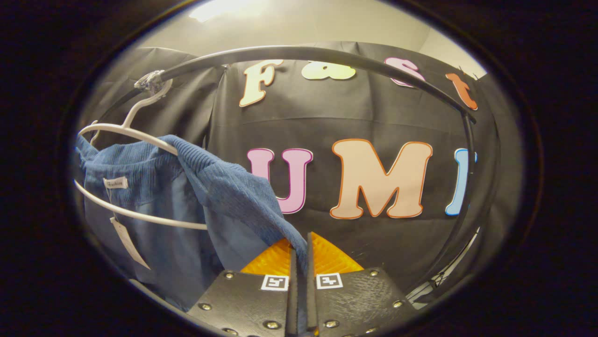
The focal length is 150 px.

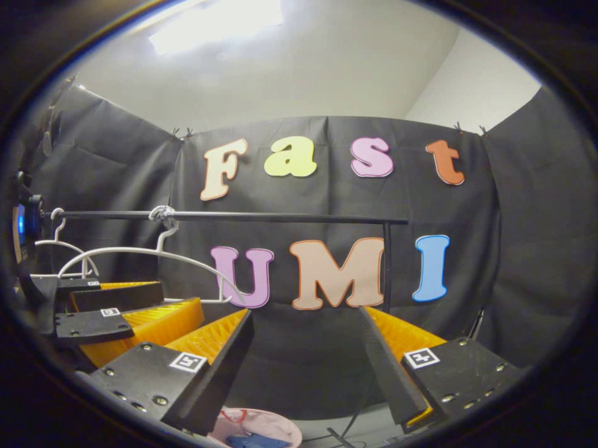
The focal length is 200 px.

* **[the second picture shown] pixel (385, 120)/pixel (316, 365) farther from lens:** Pixel (385, 120)
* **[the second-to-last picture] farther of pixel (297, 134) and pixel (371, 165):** Pixel (297, 134)
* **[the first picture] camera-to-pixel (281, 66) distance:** 0.599 m
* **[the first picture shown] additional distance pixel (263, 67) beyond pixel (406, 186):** 0.252 m
